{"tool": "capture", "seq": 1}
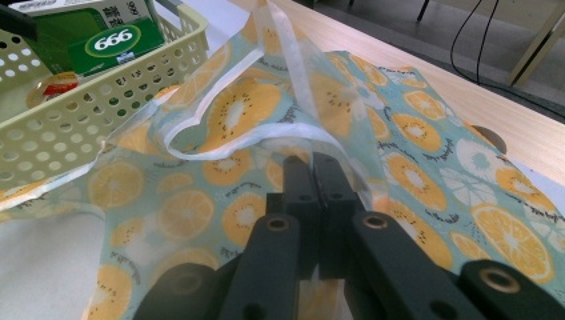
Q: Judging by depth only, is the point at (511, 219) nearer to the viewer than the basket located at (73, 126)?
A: Yes
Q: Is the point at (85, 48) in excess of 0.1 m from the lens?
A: Yes
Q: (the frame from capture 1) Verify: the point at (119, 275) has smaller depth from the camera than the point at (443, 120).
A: Yes
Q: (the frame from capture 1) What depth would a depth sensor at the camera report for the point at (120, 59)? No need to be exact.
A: Approx. 0.26 m
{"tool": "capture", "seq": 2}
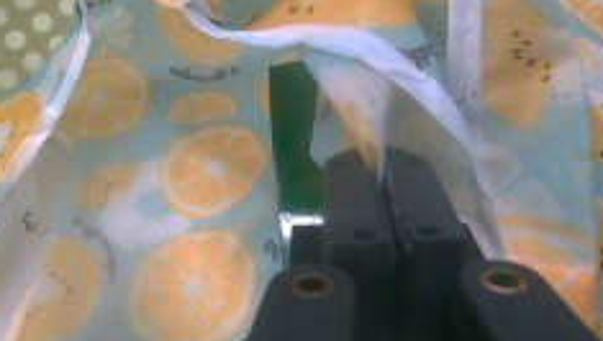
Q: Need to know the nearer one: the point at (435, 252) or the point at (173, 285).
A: The point at (435, 252)
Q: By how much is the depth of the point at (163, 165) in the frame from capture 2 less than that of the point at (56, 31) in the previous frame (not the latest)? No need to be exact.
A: 0.07 m
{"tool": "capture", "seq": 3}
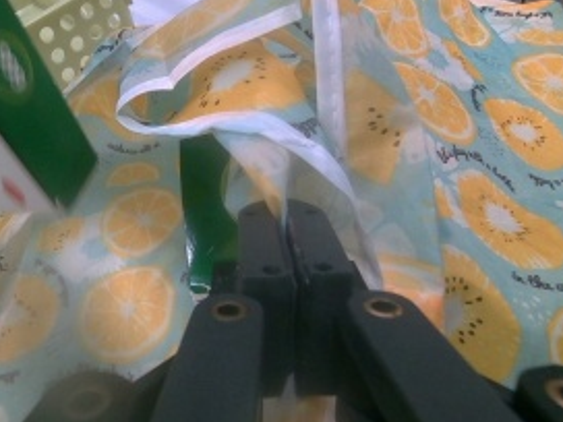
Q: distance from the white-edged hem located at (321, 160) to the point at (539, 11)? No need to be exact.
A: Approx. 0.27 m
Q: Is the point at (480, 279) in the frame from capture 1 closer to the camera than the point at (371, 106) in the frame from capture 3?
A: Yes
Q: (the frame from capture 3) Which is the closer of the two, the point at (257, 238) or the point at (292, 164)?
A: The point at (257, 238)
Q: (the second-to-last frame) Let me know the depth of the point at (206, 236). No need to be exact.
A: Approx. 0.22 m
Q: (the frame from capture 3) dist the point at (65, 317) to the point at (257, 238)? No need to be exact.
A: Approx. 0.15 m
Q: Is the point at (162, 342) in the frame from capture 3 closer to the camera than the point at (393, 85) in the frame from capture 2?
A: No
